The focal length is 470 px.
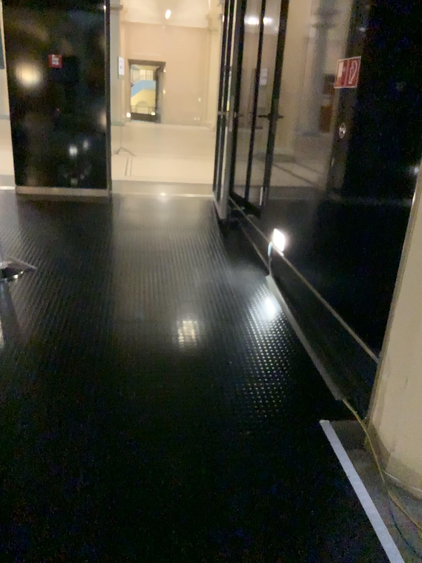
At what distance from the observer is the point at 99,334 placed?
2852 millimetres

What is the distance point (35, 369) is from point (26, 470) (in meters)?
0.70

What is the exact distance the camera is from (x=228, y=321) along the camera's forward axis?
311cm

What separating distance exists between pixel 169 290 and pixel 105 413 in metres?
1.38

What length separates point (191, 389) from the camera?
2.43 m

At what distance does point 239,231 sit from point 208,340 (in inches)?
86.3

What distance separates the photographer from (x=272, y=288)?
3.62 meters

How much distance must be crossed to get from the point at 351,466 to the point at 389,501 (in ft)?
0.67

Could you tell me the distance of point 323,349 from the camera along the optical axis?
9.14 ft

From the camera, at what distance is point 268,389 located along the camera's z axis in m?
2.47

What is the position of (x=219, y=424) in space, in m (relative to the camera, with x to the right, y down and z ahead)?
(0.04, 0.69, 2.20)

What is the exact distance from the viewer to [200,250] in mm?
4309

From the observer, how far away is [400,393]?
204 cm

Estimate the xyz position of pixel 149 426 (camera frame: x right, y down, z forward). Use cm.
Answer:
(-28, 69, 215)

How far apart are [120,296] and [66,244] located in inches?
46.9

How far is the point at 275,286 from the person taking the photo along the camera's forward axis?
3650mm

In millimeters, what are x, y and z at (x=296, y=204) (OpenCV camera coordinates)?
(649, -530, 3541)

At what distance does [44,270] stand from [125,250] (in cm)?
73
